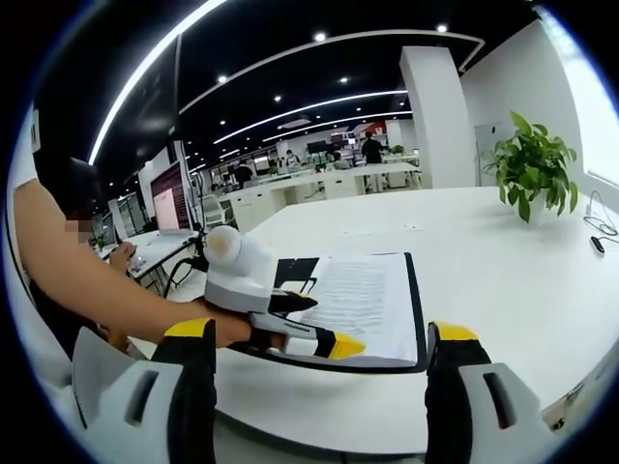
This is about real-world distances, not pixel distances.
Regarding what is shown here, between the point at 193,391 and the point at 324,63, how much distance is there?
14.202ft

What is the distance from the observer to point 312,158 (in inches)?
217.48

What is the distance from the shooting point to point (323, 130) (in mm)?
5852

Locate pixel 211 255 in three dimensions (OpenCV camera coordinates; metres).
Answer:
(-0.093, 0.017, 0.160)

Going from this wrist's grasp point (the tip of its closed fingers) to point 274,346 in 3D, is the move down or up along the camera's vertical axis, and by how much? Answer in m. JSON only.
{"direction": "down", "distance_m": 0.050}

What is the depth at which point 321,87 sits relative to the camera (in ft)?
12.43

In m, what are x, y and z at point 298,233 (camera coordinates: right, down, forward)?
(-0.073, -0.012, 0.770)

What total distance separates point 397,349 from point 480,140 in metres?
3.75

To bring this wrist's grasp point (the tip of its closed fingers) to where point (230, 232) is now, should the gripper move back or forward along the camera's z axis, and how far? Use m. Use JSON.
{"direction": "forward", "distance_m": 0.038}

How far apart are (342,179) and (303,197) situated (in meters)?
1.56

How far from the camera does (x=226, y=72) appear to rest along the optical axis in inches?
83.07

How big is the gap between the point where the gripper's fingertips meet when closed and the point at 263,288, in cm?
7.6

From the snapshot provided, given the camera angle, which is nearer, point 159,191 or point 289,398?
point 289,398

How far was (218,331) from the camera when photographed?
160 millimetres

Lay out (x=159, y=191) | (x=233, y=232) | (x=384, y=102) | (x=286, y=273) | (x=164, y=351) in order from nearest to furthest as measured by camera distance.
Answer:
(x=164, y=351) → (x=233, y=232) → (x=286, y=273) → (x=159, y=191) → (x=384, y=102)

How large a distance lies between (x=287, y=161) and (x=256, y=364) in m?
6.01

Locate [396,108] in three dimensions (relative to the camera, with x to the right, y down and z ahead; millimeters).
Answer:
(2491, -4075, 5226)

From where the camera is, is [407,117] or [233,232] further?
[407,117]

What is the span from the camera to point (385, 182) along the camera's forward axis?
4.69 metres

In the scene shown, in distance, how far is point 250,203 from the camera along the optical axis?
2780mm

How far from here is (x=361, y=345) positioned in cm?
20.5

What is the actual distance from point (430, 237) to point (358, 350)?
434 mm

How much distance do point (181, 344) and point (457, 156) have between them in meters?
3.14

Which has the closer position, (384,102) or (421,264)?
(421,264)

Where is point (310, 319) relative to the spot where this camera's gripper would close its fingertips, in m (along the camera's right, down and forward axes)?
(-0.015, 0.076, 0.195)

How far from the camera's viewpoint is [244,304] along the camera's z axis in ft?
0.56

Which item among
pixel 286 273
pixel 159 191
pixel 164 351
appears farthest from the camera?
pixel 159 191
